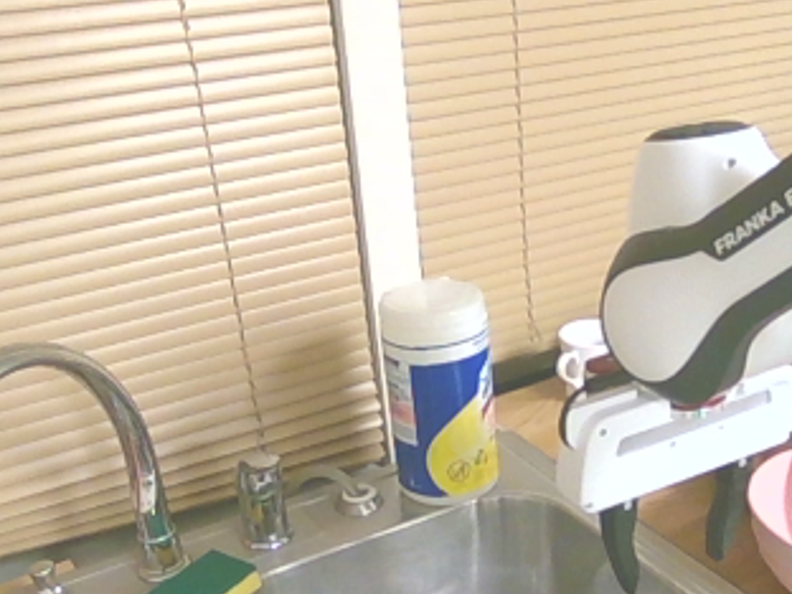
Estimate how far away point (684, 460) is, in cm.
72.7
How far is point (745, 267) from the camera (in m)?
0.496
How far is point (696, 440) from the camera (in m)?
0.725
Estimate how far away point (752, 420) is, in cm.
74.5
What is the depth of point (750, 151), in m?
0.616
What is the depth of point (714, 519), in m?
0.797
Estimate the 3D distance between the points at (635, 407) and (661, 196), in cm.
14.6
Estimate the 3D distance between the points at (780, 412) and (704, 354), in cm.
26.0
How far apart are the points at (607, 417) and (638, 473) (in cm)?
5.8
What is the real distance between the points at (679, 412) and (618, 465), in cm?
5.7
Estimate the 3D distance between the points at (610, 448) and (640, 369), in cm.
14.0
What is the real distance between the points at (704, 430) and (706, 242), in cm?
24.8
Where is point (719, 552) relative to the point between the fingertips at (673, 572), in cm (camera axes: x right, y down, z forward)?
3.8, -1.5, 0.8
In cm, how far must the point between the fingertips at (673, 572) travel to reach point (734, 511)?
6.8
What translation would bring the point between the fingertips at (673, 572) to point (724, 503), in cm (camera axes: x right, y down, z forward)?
3.7, -5.6, -1.3
